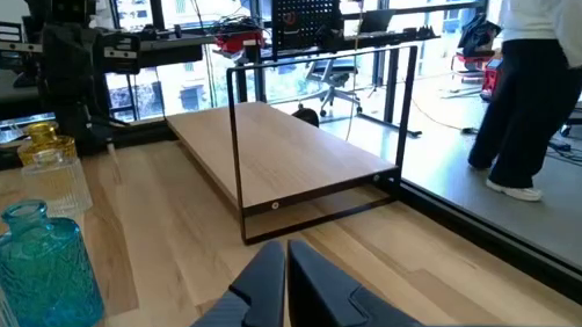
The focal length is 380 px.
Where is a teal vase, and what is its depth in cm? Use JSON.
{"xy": [38, 256], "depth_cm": 26.3}
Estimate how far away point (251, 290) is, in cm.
7.2
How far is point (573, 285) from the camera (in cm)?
30.0
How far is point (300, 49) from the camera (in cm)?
244.0
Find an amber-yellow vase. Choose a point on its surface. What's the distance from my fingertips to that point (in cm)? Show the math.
Where the fingertips would meet: at (285, 256), depth ≈ 10.9 cm
Amber-yellow vase: at (44, 140), depth ≈ 48.4 cm
Ahead = object depth - fingertip depth = 48.4 - 10.9 = 37.5 cm
Right of the fingertips ≈ -27.6 cm
Down from the fingertips ≈ -8.5 cm
Total distance = √(ahead² + right² + down²) = √(37.5² + (-27.6)² + (-8.5)²) = 47.3 cm
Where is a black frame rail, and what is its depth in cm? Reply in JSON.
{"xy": [386, 179], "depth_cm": 46.5}
